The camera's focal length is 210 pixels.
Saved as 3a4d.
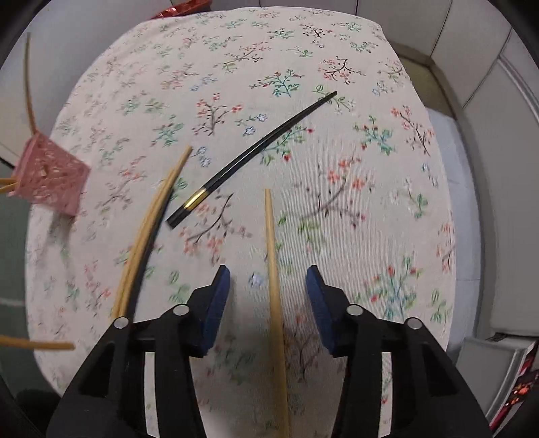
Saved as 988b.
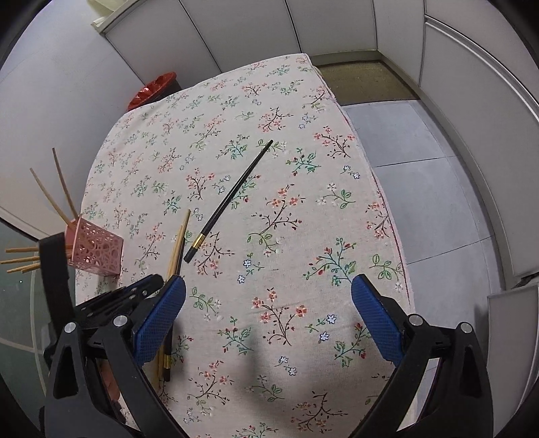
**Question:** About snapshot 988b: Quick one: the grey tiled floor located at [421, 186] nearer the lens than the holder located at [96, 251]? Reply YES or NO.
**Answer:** NO

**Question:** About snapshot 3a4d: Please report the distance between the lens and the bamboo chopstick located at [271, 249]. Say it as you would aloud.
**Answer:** sixteen centimetres

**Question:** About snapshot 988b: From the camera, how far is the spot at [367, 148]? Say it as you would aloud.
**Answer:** fifty-nine centimetres

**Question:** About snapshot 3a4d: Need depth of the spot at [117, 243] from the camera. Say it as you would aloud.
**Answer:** eighteen centimetres

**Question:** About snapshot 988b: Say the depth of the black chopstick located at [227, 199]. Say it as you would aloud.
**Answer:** twenty-six centimetres

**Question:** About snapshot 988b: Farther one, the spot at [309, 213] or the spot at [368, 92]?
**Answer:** the spot at [368, 92]

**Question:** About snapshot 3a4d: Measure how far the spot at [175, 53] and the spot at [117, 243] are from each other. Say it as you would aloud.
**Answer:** thirty-five centimetres

